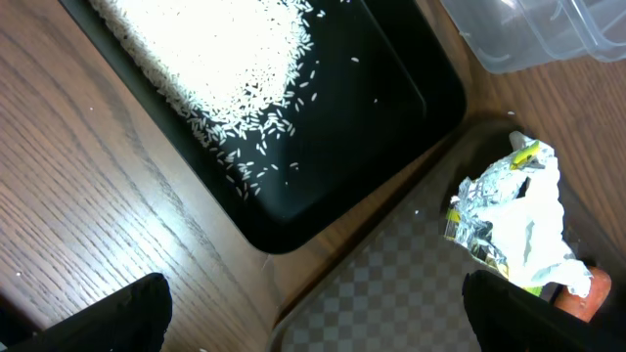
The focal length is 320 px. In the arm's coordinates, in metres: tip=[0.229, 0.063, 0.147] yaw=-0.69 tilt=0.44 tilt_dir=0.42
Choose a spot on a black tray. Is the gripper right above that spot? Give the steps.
Black tray: at (362, 137)
Going straight down, the gripper lands at: (273, 206)
Offset right in the image ≈ 0.070 m
Offset up in the image ≈ 0.055 m
Image right, in the arm's axes = (cos(yaw), sin(yaw)) = (cos(-0.69), sin(-0.69)) = (0.771, -0.637)
Image up, in the arm's axes = (-sin(yaw), cos(yaw)) = (0.637, 0.771)
Move = offset right × image right + offset up × image up = 0.070 × (0.771, -0.637) + 0.055 × (0.637, 0.771) = (0.089, -0.002) m
Goal = tip + move = (0.229, 0.063) + (0.089, -0.002) = (0.318, 0.061) m
Length of the move = √(0.089² + (-0.002)²) = 0.089 m
Lined up (within 0.02 m)? 0.089 ≥ 0.02, so no
